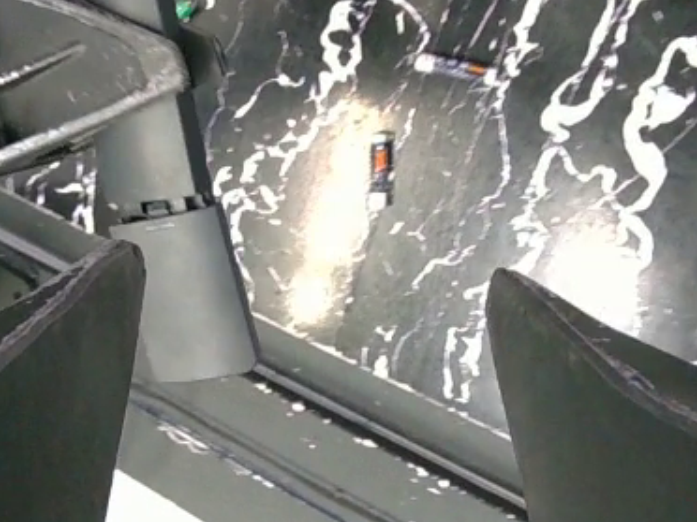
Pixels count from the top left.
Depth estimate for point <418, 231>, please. 41.8 centimeters.
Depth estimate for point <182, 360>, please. 23.9 centimeters.
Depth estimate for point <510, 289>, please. 13.4 centimeters.
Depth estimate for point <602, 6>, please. 35.3 centimeters.
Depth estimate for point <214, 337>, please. 23.4 centimeters.
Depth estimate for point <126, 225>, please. 23.2 centimeters.
